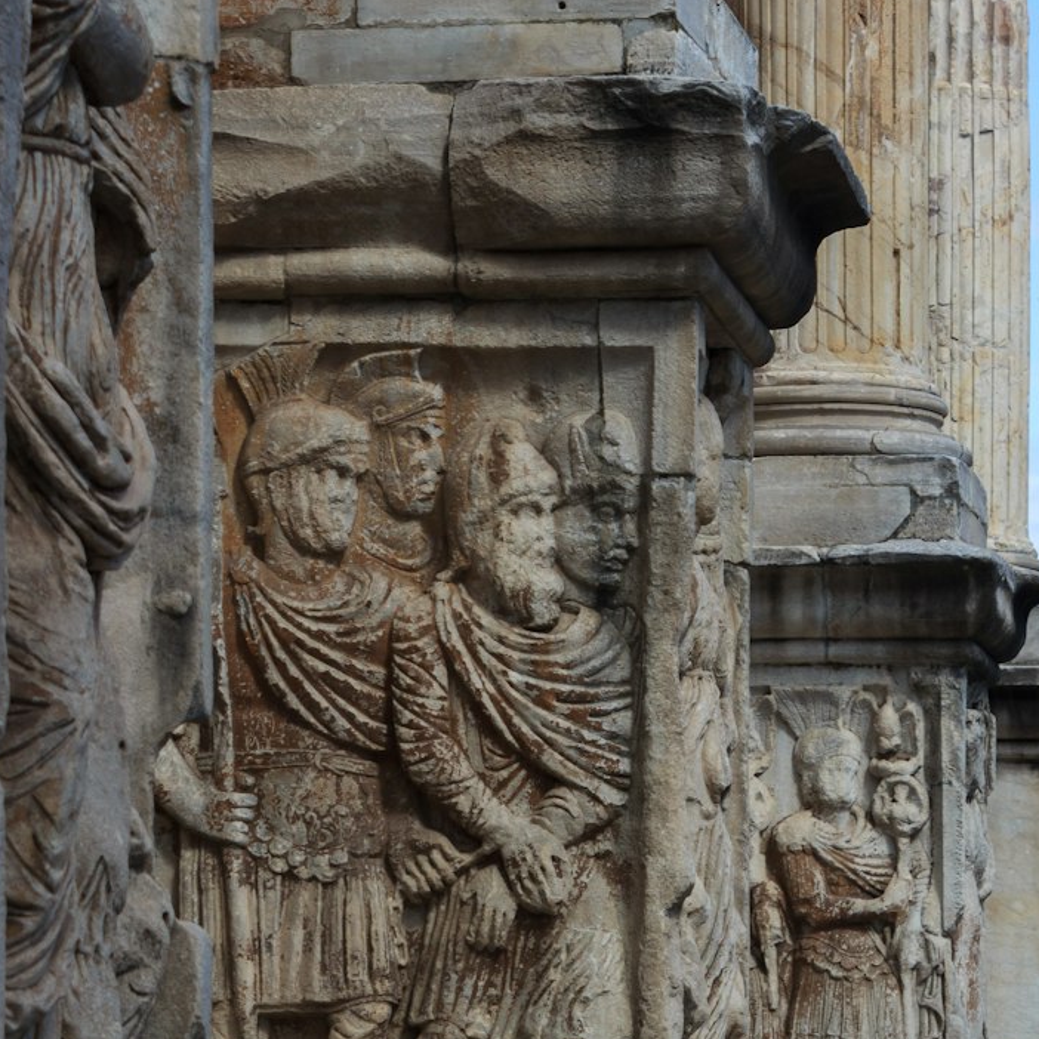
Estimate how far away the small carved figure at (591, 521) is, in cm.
650.4
